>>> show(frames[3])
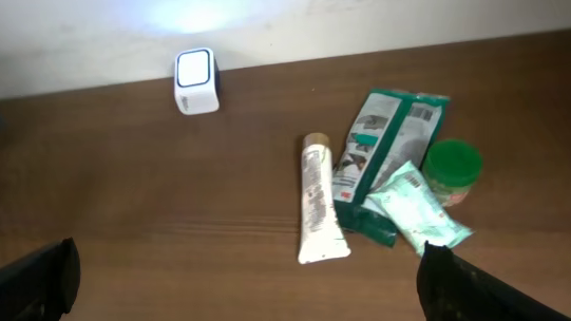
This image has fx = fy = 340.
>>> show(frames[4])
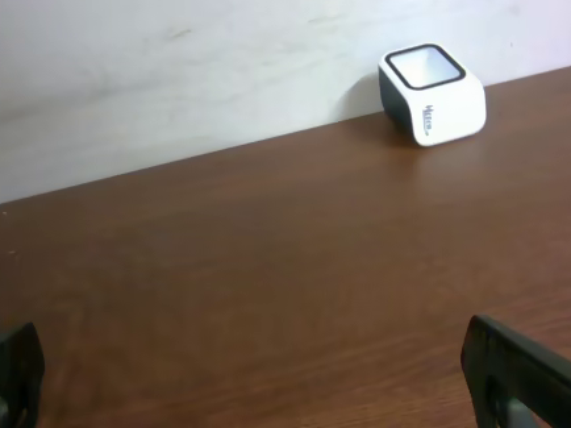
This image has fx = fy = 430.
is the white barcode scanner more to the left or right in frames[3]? Left
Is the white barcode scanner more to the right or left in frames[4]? Right
